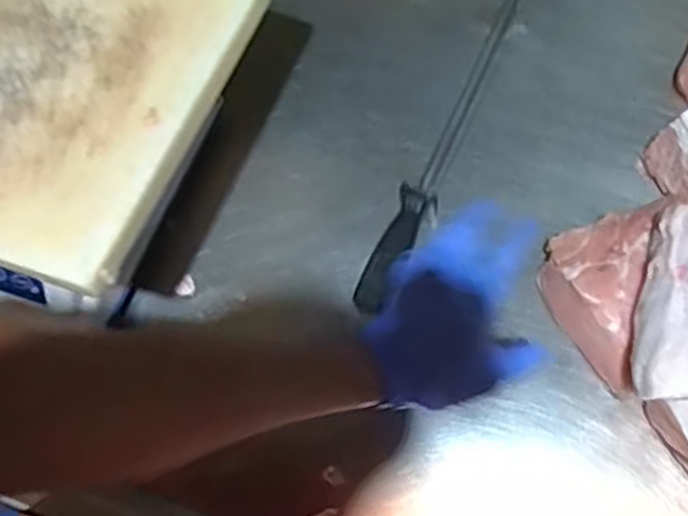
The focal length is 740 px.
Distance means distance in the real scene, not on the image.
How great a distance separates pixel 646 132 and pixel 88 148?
507mm

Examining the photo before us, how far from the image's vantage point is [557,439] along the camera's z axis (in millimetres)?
602

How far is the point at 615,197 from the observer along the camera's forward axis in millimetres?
685

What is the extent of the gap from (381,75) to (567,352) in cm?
33.7

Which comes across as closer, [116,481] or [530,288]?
[116,481]

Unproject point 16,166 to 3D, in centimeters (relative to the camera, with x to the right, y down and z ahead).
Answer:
(-22.0, -6.3, 54.0)

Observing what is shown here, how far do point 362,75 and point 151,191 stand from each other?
311 mm

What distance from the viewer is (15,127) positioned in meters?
0.556

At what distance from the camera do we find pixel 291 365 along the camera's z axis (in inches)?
17.47

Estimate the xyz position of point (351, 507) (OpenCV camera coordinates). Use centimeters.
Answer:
(0.8, 19.7, 59.4)

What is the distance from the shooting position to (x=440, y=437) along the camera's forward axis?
1.999 ft

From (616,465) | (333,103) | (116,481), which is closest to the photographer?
(116,481)

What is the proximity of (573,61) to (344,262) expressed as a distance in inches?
12.71

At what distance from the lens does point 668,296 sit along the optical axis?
53.1 cm

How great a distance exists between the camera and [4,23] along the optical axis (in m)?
0.603

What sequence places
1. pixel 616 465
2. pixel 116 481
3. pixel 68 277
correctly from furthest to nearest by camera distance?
pixel 616 465 > pixel 68 277 > pixel 116 481

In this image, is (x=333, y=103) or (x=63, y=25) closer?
(x=63, y=25)

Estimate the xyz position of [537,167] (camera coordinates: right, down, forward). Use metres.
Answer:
(0.191, -0.089, 0.705)

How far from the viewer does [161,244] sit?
28.15 inches

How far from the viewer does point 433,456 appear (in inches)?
23.81

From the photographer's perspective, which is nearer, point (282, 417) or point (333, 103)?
point (282, 417)

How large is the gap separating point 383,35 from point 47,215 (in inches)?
16.17

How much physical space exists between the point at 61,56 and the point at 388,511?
42.8 centimetres
